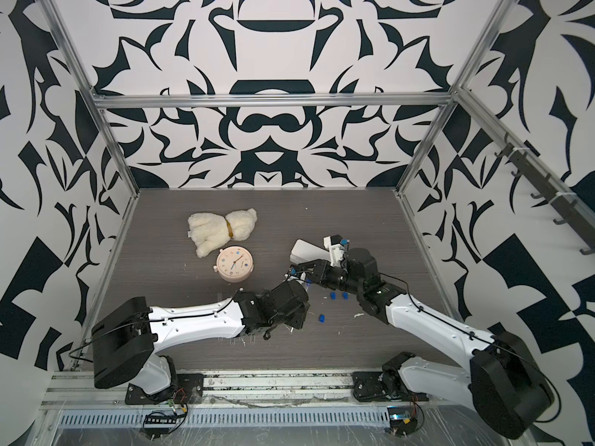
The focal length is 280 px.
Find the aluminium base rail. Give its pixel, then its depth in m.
(318, 391), 0.756 m
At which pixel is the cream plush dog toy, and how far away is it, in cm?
(208, 231), 96.4 cm
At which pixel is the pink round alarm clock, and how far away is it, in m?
(234, 263), 0.967 m
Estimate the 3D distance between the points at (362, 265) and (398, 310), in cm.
11.4
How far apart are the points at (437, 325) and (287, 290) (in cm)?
28.0
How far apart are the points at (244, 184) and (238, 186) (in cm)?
3.1
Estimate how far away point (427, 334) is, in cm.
52.8
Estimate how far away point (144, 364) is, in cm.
43.8
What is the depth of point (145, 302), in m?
0.464
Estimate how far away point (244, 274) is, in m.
0.933
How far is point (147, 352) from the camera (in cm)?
41.1
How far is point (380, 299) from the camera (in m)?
0.614
